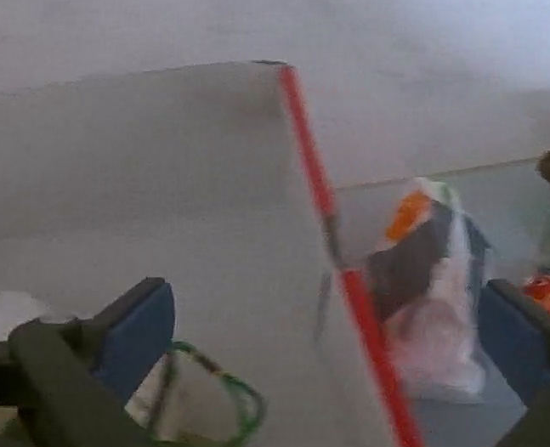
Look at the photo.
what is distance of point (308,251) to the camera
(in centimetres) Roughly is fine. About 33 cm.
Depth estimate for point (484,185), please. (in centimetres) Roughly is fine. About 41 cm.
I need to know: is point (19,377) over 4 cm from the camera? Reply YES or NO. YES.
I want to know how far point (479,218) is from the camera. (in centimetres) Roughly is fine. About 39 cm.
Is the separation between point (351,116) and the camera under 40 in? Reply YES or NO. YES.
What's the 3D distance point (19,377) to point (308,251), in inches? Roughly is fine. About 10 in.
